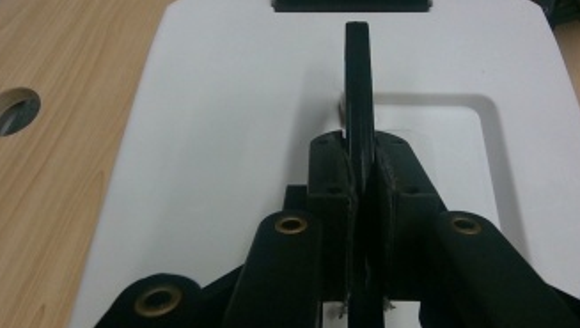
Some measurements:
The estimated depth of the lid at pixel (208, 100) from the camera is 5 in.
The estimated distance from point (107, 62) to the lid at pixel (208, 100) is 11 in.
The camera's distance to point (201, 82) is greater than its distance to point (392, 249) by 3 in.
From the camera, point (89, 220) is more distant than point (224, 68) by 6 in.
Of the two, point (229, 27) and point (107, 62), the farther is point (107, 62).
